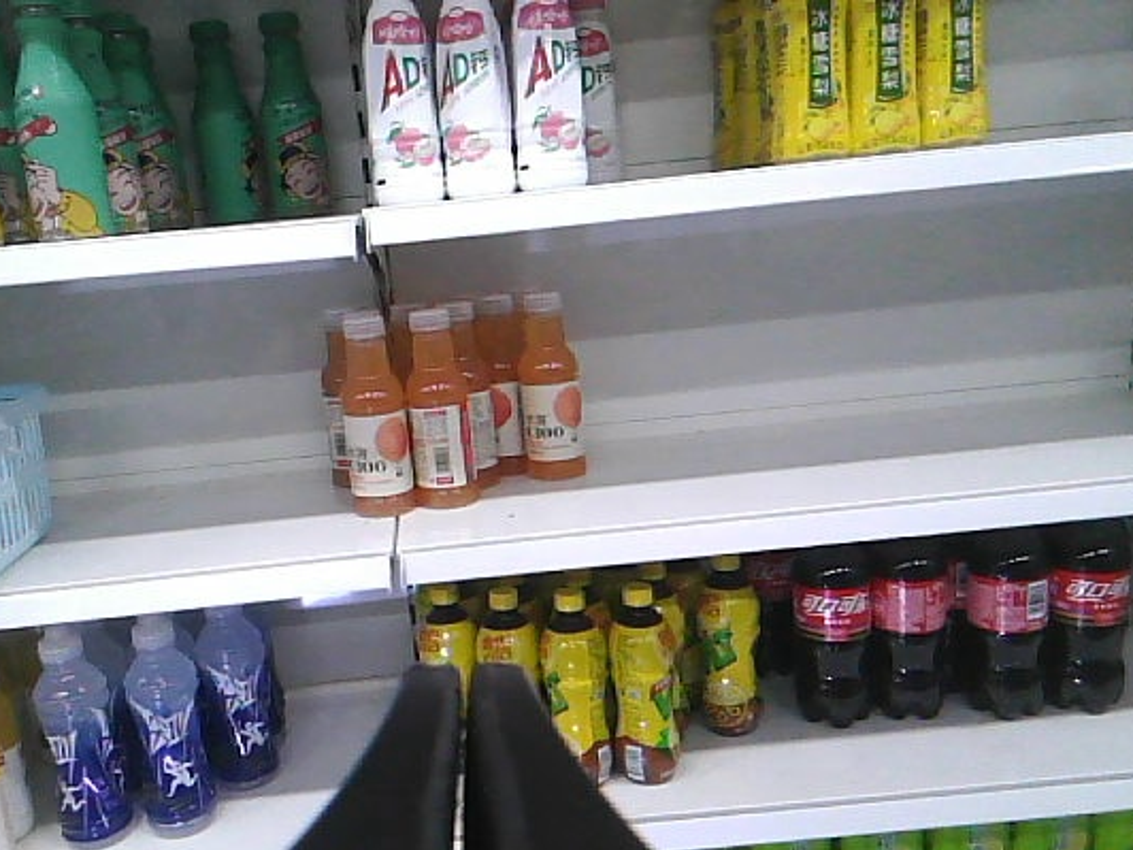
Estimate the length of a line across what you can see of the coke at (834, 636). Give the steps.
Real span ≈ 7.3 cm
Endpoints: (796, 637), (868, 636)
Span in the image = √((868 - 796)² + (637 - 636)²) = 72 px
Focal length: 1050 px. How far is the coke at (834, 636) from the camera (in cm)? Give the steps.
Distance = focal length · real span / span in the image = 1050 · 7.3 / 72 = 106.5 cm
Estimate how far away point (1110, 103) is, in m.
1.17
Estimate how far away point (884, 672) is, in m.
1.14
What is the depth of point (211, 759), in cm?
114.1
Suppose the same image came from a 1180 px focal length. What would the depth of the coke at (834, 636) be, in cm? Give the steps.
Distance = focal length · real span / span in the image = 1180 · 7.3 / 72 = 119.6 cm
